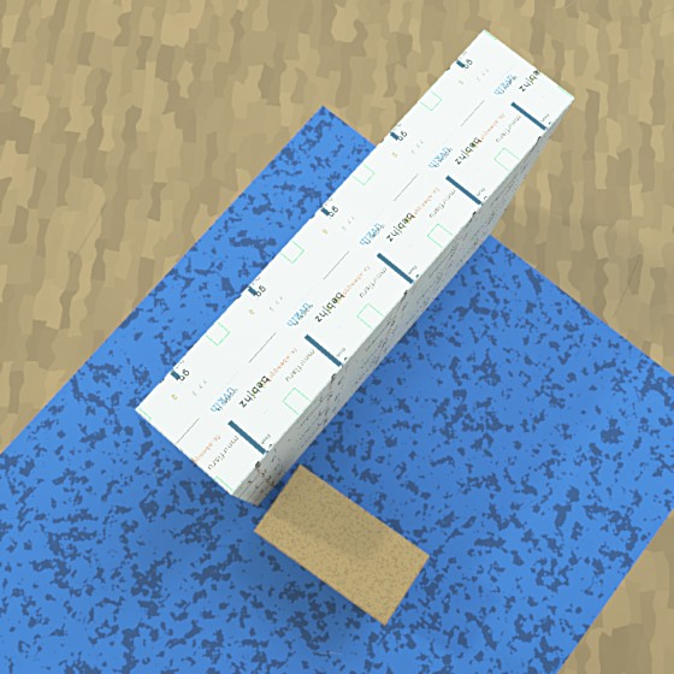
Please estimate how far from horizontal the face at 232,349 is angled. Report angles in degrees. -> 0
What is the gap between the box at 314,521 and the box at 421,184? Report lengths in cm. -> 0.8
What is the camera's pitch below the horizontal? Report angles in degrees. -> 77
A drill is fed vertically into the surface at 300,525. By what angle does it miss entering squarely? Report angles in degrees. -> 0
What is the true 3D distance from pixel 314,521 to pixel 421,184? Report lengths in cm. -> 19.2
